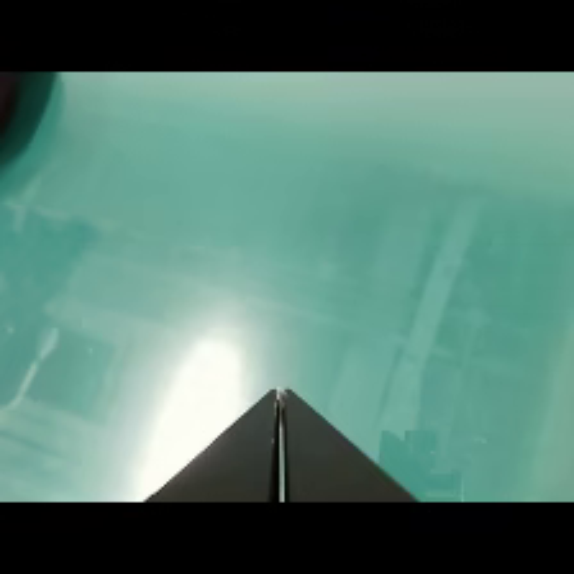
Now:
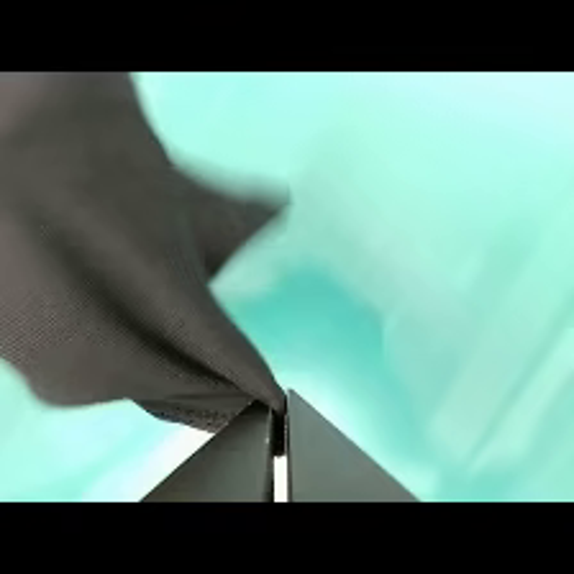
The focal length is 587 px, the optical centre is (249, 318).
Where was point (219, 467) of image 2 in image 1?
on the gripper
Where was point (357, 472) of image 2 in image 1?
on the gripper
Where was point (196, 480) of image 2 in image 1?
on the gripper
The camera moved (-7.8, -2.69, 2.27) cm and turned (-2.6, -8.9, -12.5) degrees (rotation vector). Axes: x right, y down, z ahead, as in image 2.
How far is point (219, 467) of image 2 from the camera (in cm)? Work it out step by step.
Match in image 1: it moves with the camera, so can't triangulate
Depth ≈ 11.6 cm
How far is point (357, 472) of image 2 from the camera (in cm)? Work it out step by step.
Match in image 1: it moves with the camera, so can't triangulate
Depth ≈ 11.5 cm
